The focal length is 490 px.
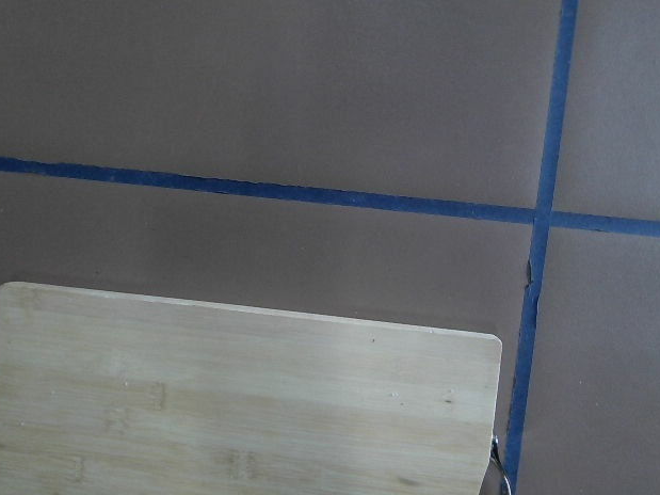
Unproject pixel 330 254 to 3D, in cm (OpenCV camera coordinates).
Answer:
(0.0, 0.5, 33.2)

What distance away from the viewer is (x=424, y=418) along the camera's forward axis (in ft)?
1.04

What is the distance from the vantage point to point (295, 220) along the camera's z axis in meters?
0.33

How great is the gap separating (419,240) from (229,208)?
0.13 meters

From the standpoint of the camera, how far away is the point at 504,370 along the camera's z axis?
328mm

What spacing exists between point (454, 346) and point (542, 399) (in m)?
0.07

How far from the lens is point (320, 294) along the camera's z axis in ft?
1.09

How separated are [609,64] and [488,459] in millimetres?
267

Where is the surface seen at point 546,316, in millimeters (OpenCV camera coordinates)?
(143, 46, 326)

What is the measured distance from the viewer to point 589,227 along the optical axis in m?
0.32

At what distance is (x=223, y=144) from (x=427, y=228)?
5.83 inches

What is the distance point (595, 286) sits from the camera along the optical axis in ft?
1.06

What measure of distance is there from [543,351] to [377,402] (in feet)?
0.38

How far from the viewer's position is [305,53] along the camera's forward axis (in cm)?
32.8

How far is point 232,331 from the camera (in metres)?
0.32

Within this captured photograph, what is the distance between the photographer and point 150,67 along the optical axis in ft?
1.10

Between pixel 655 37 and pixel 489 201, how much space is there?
14.8 cm

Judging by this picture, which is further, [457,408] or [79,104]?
[79,104]

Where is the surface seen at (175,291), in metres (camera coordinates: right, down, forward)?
(-0.106, 0.030, 0.338)
